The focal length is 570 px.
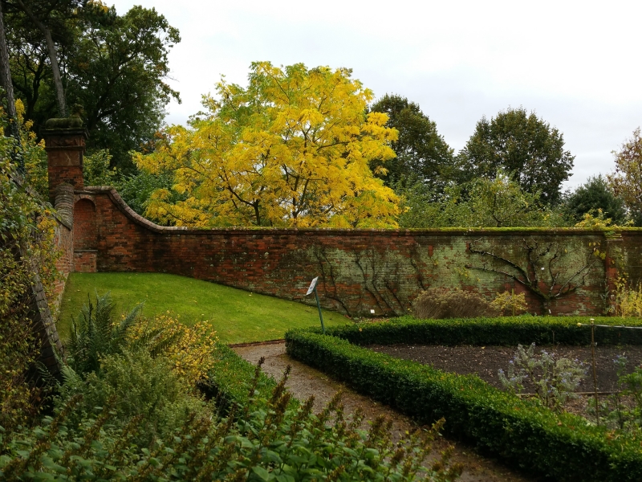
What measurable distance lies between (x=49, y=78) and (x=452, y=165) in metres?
22.7

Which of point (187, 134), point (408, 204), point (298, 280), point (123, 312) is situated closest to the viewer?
point (123, 312)

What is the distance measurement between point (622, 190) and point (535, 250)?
59.3 feet

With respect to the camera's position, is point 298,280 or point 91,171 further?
point 91,171

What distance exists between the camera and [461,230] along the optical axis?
15367mm

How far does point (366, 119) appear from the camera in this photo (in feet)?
58.6

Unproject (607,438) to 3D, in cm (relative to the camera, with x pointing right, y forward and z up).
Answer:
(220, 434, -151)

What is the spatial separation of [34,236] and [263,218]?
35.1 ft

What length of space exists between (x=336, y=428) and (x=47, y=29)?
24.8 m

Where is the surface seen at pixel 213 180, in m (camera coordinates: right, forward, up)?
(-3.05, 16.11, 1.72)

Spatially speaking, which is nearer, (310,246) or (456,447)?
(456,447)

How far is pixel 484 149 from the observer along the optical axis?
114 feet

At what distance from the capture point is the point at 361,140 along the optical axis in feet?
58.4

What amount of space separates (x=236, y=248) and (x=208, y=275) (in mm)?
977

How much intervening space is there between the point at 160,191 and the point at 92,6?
11191mm

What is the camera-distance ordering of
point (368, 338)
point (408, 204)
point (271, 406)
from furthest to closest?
point (408, 204) > point (368, 338) > point (271, 406)

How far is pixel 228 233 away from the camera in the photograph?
14.4 metres

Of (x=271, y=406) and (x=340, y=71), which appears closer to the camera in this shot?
(x=271, y=406)

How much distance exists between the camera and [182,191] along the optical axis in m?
16.7

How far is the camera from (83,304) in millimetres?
10422

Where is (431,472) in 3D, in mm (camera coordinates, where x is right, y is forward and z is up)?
(536, 2752, -1125)

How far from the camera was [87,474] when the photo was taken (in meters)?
2.58

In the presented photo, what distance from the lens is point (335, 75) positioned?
54.0ft
